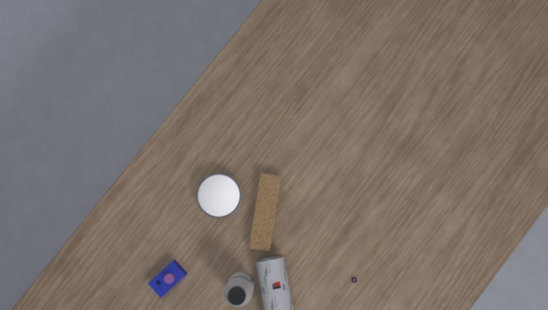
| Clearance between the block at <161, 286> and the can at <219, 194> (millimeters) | 105 mm |
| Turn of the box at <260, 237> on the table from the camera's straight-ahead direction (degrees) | 9 deg |
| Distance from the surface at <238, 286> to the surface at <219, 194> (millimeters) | 186 mm |
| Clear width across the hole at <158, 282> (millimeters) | 9 mm |
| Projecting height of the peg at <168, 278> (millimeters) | 12 mm |
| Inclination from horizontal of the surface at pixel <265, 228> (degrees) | 0 deg |
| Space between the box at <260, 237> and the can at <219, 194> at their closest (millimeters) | 27 mm |
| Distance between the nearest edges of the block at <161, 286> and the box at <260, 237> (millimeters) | 126 mm |
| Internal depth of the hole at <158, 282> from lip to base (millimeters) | 8 mm |
